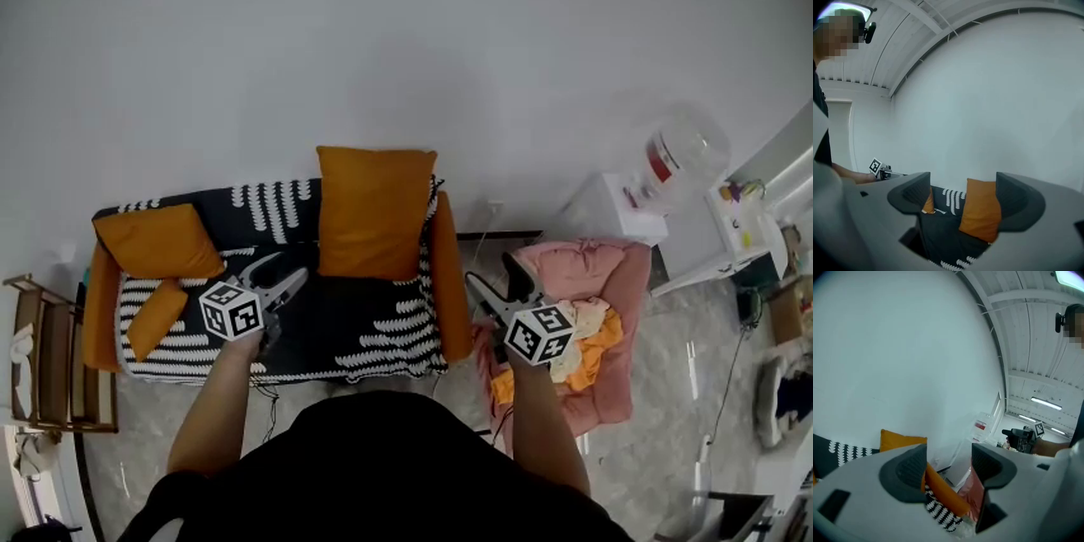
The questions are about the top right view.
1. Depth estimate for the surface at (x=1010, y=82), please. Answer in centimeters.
The estimated depth of the surface at (x=1010, y=82) from the camera is 42.4 cm.
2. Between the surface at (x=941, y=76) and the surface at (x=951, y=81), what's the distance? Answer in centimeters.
A straight line from the surface at (x=941, y=76) to the surface at (x=951, y=81) would be 20.7 cm long.
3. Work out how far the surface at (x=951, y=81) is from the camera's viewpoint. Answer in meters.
From the viewpoint of this photo, the surface at (x=951, y=81) is 0.757 m away.
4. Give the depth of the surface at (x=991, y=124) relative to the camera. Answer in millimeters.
The camera sees the surface at (x=991, y=124) at a depth of 551 mm.
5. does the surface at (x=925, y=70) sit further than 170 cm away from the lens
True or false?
false
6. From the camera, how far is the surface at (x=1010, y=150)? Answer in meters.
The range from the camera to the surface at (x=1010, y=150) is 0.468 m.
